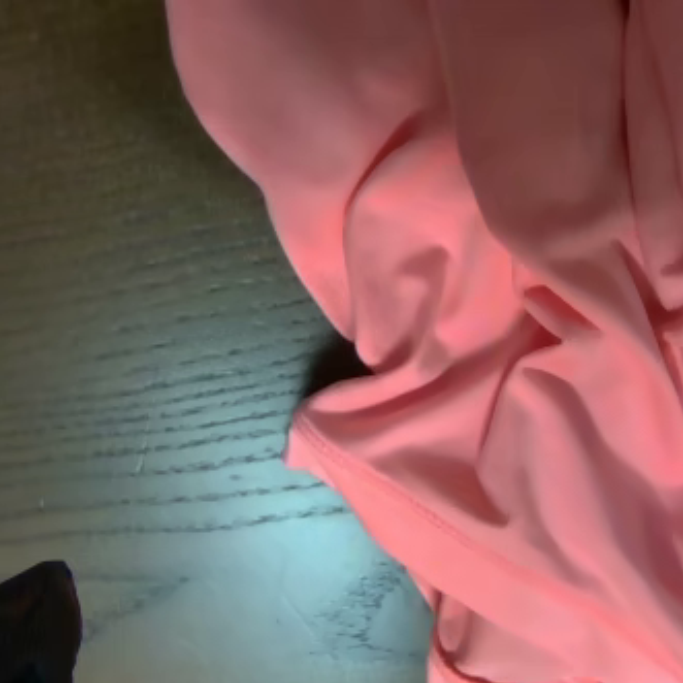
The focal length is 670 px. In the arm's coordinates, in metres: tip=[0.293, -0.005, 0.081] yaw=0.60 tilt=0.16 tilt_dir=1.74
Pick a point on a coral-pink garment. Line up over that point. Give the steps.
Coral-pink garment: pixel (671, 223)
Where the gripper would land: (384, 438)
Gap right in the image ≈ 0.062 m
Gap up in the image ≈ 0.050 m
Image right, in the arm's axes = (cos(yaw), sin(yaw)) = (cos(0.60), sin(0.60)) = (0.825, 0.565)
Image up, in the arm's axes = (-sin(yaw), cos(yaw)) = (-0.565, 0.825)
Move = gap right × image right + gap up × image up = 0.062 × (0.825, 0.565) + 0.050 × (-0.565, 0.825) = (0.023, 0.076) m
New position = tip + move = (0.293, -0.005) + (0.023, 0.076) = (0.316, 0.071) m
Length of the move = √(0.023² + 0.076²) = 0.079 m
Already lined up (within 0.02 m)? 0.079 ≥ 0.02, so no
